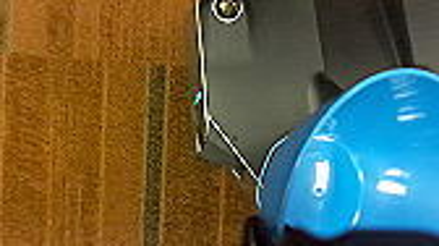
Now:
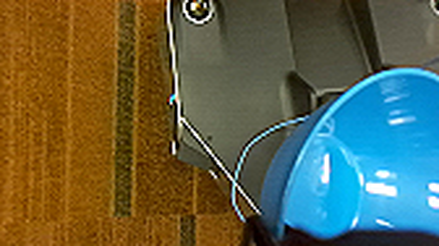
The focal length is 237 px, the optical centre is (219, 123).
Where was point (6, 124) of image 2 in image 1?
[45, 187]
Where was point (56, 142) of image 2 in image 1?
[89, 204]
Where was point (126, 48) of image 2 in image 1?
[156, 112]
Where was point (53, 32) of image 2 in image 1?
[88, 99]
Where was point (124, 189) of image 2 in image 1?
out of view
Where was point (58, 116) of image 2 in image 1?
[92, 179]
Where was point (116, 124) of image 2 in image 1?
[145, 186]
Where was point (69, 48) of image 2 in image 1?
[102, 114]
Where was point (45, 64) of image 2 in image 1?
[81, 129]
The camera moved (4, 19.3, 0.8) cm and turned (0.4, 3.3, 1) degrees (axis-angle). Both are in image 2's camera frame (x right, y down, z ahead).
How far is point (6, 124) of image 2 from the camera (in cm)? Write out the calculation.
Same point in image 1: (45, 187)
Lens distortion: small
Without the rotation = (45, 187) rotated by (-0.4, -3.3, -1) degrees = (24, 195)
Shift in y = 195 - 124 = 71 px
Pixels from centre = 195 - 123 = 72 px
Depth = (focal length × move down - pixels from centre × move ahead) / shift = (237 × 19.3 - 72 × 0.8) / 71 = (4574.1 - 57.6) / 71 = 4516.5 / 71 = 63.6 cm
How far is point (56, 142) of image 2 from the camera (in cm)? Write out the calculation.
Same point in image 1: (89, 204)
Lens distortion: small
Without the rotation = (89, 204) rotated by (-0.4, -3.3, -1) degrees = (72, 211)
Shift in y = 211 - 142 = 69 px
Pixels from centre = 211 - 123 = 88 px
Depth = (focal length × move down - pixels from centre × move ahead) / shift = (237 × 19.3 - 88 × 0.8) / 69 = (4574.1 - 70.4) / 69 = 4503.7 / 69 = 65.3 cm
